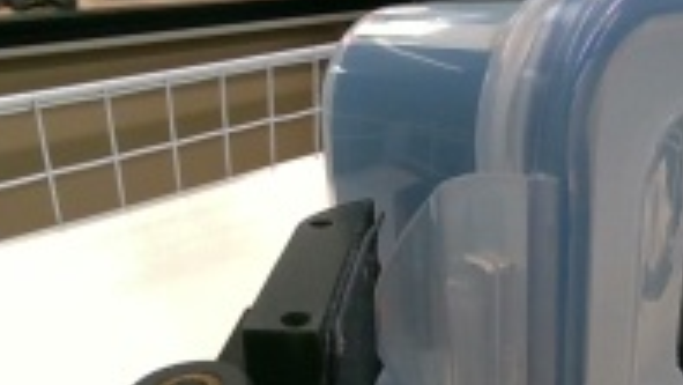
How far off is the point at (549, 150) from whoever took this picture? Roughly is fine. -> 89 millimetres
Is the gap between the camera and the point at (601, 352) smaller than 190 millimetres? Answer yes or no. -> yes
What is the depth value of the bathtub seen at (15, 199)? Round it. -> I don't see the bathtub anywhere in the frame.
